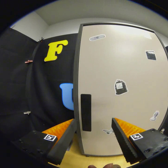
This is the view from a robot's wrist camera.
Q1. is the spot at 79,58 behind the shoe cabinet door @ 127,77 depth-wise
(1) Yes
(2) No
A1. 1

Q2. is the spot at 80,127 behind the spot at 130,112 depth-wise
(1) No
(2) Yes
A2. 2

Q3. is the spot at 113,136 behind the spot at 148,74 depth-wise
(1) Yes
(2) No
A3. 1

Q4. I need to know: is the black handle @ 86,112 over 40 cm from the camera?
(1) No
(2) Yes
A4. 1

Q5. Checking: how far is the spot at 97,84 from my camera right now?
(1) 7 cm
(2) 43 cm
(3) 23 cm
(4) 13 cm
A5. 3

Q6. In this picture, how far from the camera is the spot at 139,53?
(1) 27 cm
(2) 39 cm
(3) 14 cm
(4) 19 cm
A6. 4

